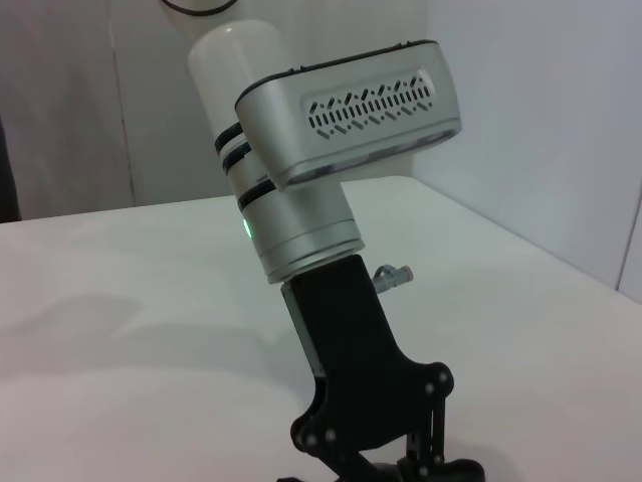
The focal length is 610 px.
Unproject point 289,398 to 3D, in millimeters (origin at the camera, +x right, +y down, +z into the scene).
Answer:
(-23, 119, 460)

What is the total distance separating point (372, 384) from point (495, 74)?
0.563 metres

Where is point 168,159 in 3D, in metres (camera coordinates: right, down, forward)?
(-0.506, -0.270, 2.030)

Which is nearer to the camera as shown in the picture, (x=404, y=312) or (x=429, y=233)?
(x=404, y=312)

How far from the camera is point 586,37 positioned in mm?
621

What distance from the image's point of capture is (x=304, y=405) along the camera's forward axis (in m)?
0.455

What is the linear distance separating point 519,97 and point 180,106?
4.743 feet

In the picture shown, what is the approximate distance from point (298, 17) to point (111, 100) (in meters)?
0.726

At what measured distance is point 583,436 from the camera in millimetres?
431

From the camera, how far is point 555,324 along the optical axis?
56.6 centimetres

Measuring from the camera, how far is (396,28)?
109.8 centimetres

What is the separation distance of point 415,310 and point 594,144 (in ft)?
0.842

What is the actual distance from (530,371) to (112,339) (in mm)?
351

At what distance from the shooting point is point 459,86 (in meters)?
0.821

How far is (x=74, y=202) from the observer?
2.022 m

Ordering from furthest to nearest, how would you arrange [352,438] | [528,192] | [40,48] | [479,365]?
[40,48] → [528,192] → [479,365] → [352,438]

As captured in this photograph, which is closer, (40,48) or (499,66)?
(499,66)

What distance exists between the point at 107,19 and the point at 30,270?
4.457 feet

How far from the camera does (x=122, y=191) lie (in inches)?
80.35

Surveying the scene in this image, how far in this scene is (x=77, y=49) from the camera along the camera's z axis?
5.870 ft

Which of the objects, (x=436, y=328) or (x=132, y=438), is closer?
(x=132, y=438)

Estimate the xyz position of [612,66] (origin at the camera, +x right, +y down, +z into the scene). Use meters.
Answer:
(0.284, -0.170, 0.597)

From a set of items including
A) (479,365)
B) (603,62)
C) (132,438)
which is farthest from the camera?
(603,62)
